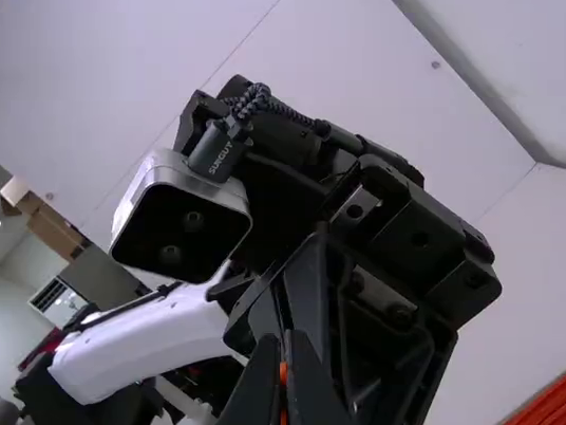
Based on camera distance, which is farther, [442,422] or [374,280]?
[442,422]

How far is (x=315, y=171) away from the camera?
0.701ft

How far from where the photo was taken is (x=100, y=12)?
2.475ft

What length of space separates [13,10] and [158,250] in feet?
2.77

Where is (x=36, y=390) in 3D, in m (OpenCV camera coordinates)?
(-0.200, 0.144, 0.334)

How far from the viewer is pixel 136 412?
1.290 feet

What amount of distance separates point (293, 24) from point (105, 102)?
15.44 inches

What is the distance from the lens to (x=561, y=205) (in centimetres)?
72.3

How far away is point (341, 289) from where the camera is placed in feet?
0.45

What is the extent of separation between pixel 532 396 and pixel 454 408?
119 millimetres

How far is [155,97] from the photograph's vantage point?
799 mm

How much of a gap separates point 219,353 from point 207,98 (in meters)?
0.20

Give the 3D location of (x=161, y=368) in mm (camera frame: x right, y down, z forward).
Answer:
(-95, 121, 323)

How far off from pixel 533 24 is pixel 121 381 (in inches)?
26.05

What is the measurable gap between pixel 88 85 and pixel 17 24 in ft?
0.53

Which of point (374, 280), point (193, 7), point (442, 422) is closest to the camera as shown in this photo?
point (374, 280)

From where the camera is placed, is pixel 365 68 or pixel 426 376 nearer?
pixel 426 376

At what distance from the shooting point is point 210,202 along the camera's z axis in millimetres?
146

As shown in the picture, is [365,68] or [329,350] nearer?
[329,350]

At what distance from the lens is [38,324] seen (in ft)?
17.42

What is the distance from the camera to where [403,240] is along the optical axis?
0.506ft

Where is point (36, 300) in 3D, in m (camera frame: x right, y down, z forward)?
(-3.323, 1.188, 5.549)

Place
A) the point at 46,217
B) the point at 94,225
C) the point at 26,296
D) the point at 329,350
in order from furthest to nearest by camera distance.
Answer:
the point at 26,296 → the point at 46,217 → the point at 94,225 → the point at 329,350
